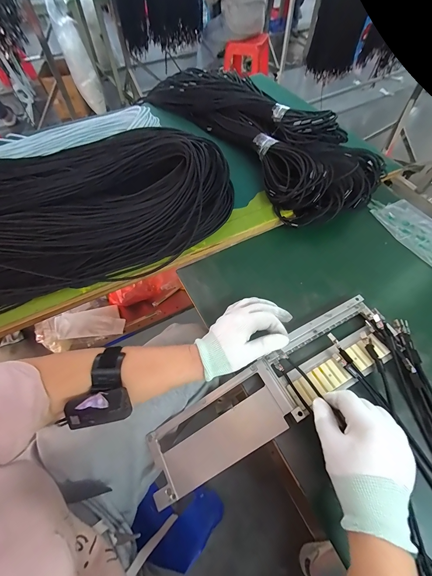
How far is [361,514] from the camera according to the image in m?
0.219

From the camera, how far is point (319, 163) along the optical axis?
0.481 meters

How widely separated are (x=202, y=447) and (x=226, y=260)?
0.306 metres

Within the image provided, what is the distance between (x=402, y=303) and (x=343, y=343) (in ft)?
1.109

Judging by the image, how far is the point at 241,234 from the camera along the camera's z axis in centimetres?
49.3

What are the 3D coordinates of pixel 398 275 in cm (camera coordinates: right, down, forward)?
(43.1, -2.8, 61.3)

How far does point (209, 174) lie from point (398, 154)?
5.845 feet

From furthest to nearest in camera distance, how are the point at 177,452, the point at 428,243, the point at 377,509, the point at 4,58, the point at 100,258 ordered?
the point at 4,58 → the point at 428,243 → the point at 100,258 → the point at 177,452 → the point at 377,509

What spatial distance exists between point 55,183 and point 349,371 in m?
0.613

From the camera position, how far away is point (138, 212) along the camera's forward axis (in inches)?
17.42

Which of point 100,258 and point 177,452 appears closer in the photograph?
point 177,452

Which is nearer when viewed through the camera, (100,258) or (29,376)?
(29,376)

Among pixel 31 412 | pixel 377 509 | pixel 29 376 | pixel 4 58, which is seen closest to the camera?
pixel 377 509

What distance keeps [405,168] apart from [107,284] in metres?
1.963

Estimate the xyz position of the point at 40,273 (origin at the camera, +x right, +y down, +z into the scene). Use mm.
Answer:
(-288, -23, 425)

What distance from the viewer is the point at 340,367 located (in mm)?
360

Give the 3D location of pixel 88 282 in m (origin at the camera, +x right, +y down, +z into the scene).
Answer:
(-0.211, -0.010, 0.428)

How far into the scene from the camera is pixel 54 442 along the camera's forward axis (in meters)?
0.391

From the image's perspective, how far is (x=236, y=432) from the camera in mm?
339

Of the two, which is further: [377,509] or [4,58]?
[4,58]

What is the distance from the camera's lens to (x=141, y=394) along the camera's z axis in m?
0.330

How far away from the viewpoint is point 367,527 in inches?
8.42

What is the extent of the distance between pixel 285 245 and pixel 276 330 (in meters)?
0.223
